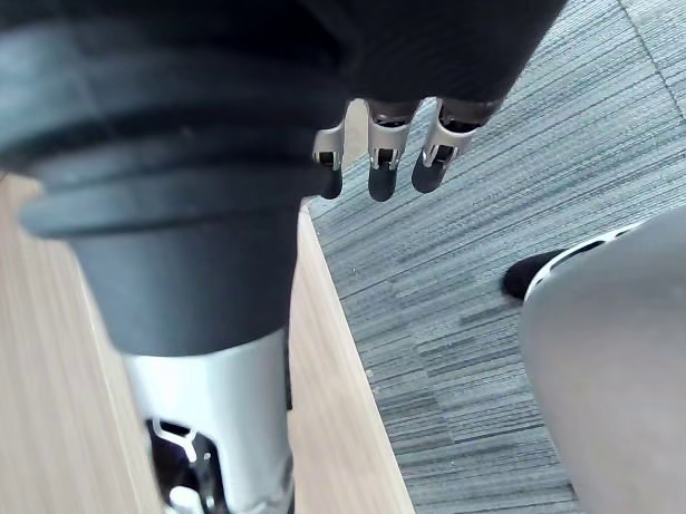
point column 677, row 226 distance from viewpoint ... 14 cm
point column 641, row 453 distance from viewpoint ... 13 cm
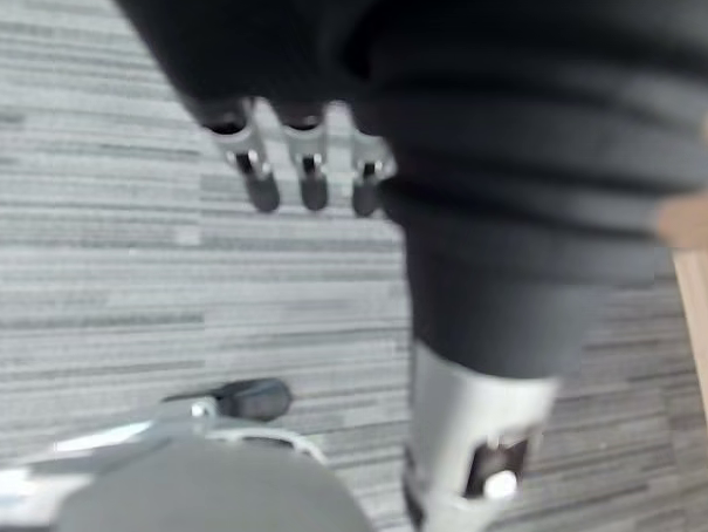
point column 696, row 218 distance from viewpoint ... 72 cm
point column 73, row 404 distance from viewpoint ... 48 cm
